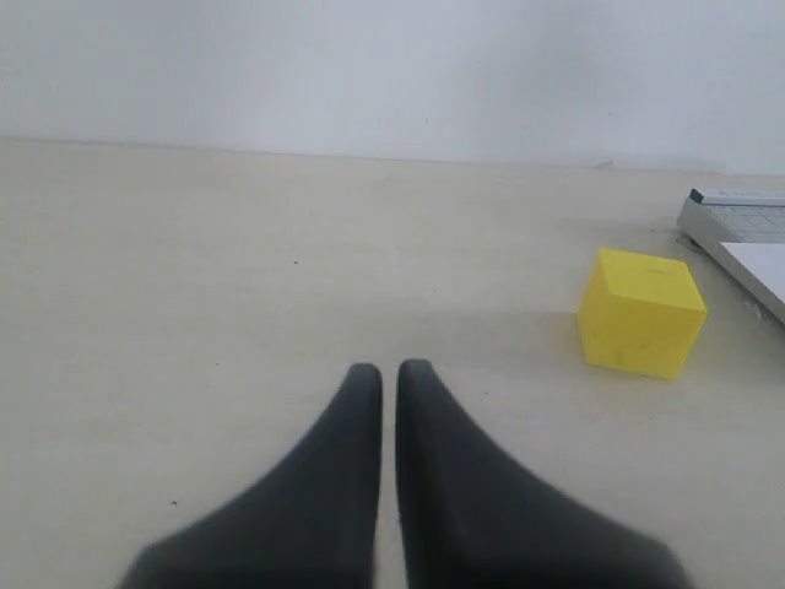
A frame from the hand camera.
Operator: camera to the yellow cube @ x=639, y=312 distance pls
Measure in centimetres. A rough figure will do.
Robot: 39
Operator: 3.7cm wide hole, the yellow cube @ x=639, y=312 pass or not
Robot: no
